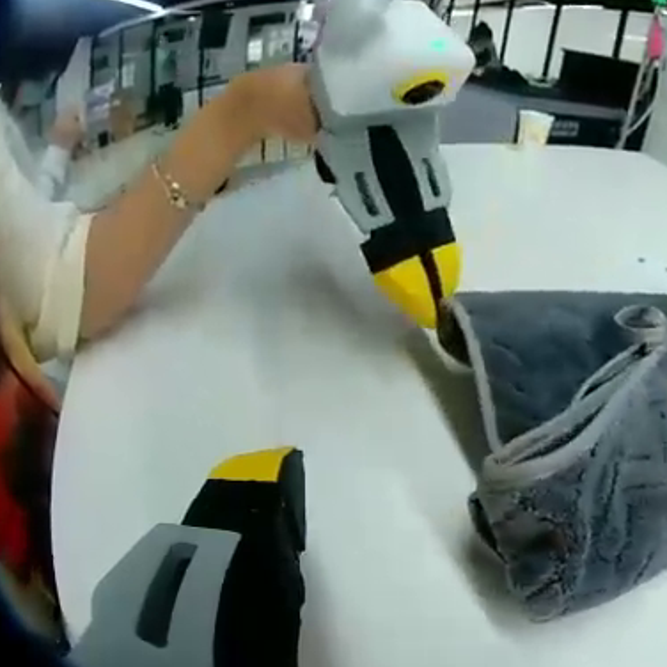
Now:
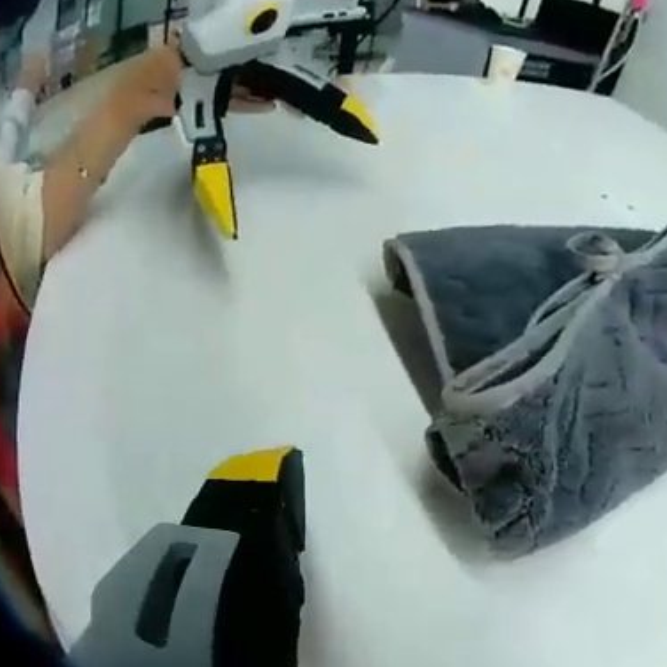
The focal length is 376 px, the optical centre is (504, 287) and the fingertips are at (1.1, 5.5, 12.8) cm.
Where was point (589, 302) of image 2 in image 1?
[635, 375]
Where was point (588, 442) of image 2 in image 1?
[626, 513]
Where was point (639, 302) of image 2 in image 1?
out of view
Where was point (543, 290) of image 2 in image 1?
[591, 364]
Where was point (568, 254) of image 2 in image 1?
[616, 328]
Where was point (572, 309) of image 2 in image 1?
[617, 382]
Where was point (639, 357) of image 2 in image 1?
out of view
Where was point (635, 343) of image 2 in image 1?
out of view
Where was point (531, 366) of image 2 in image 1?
[571, 438]
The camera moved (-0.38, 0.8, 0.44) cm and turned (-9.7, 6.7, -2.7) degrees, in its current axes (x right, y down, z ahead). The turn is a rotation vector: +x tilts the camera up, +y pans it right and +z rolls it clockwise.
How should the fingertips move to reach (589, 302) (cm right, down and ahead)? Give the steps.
Match in image 1: (635, 375)
Lens distortion: too large to triangulate
Depth by eye: about 18.2 cm
Right of the camera = (x - centre x) * depth / focal length = (589 - 504) * 18.2 / 376 = 4.1 cm
Down from the camera = (y - centre y) * depth / focal length = (302 - 287) * 18.2 / 376 = 0.7 cm
From the fingertips = (right, down, depth) - fingertips = (4.1, 0.7, 18.2) - (1.1, 5.5, 12.8) = (3.0, -4.8, 5.4) cm
Between the fingers? no
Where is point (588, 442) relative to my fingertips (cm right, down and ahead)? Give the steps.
Match in image 1: (626, 513)
Lens distortion: too large to triangulate
Depth by eye: about 14.2 cm
Right of the camera: about 3.4 cm
Down from the camera: about 6.4 cm
From the fingertips = (right, down, depth) - fingertips = (3.4, 6.4, 14.2) - (1.1, 5.5, 12.8) = (2.3, 0.9, 1.4) cm
Between the fingers? maybe
